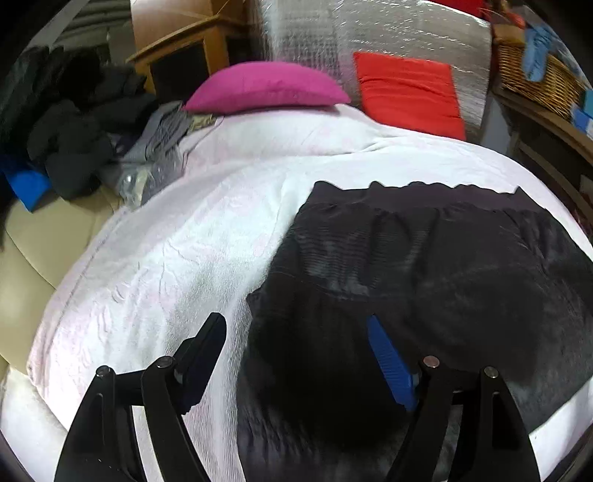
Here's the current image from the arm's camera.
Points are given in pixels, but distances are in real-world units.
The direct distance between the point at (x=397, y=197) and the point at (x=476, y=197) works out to 0.149m.
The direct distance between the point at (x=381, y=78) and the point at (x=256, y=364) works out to 0.918m.
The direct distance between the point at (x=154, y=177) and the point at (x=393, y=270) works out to 0.517m.
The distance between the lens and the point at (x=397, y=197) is 0.291m.
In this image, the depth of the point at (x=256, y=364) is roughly 0.123m.
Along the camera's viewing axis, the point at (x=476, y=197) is 0.277m out.
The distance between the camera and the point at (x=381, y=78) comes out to 0.644m.
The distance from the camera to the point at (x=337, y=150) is 0.490m.
